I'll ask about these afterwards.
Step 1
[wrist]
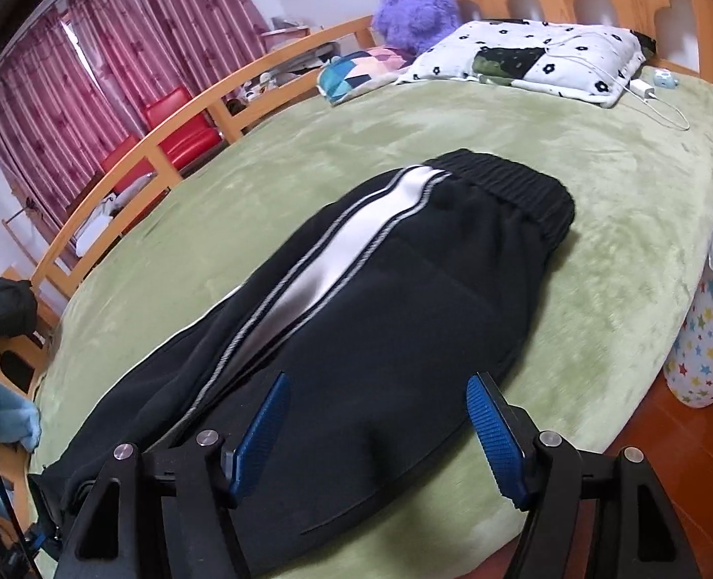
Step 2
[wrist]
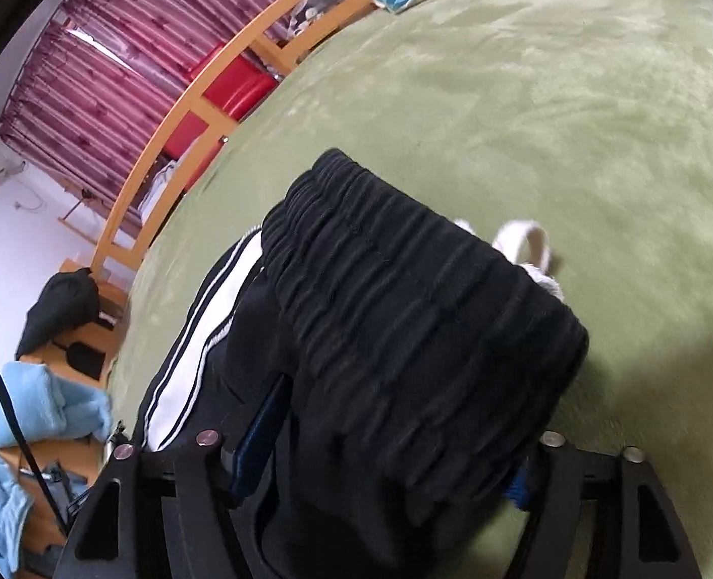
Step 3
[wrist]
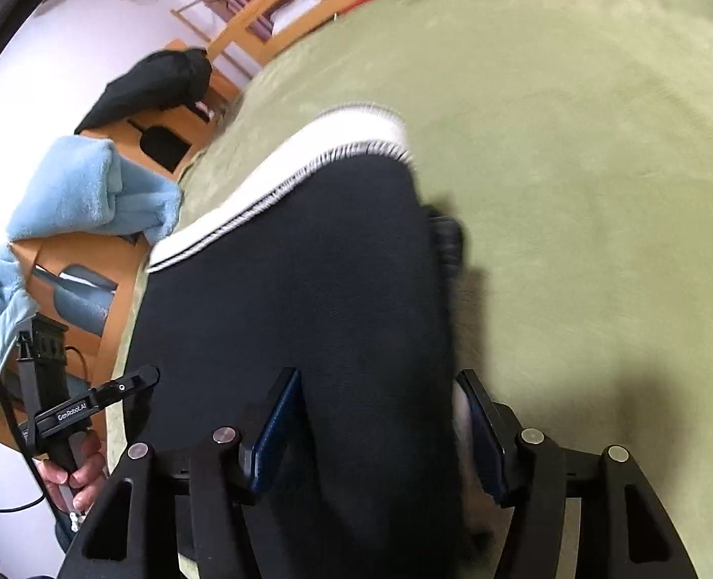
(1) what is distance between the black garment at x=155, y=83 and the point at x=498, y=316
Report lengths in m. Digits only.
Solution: 0.907
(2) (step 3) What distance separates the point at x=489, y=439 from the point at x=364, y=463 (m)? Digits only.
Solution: 0.040
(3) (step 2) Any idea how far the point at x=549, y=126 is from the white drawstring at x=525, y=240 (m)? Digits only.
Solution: 0.093
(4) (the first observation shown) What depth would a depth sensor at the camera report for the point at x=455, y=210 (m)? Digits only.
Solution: 0.225
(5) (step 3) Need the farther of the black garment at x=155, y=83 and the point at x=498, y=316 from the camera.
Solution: black garment at x=155, y=83
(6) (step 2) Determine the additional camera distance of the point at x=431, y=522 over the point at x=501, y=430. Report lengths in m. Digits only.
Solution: 0.026
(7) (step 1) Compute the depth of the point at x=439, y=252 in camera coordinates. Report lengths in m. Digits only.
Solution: 0.221
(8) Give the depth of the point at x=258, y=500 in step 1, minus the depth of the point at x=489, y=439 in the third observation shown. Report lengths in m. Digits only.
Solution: 0.079
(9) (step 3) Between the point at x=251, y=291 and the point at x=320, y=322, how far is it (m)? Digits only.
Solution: 0.054
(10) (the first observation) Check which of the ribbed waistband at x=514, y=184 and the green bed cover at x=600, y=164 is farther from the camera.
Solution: green bed cover
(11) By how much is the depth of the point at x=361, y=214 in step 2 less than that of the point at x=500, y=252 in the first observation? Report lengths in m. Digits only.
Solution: 0.095
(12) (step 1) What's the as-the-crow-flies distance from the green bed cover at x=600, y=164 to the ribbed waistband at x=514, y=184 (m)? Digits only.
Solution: 0.175
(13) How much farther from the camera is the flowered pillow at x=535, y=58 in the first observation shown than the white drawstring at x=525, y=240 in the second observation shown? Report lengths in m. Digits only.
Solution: 0.326
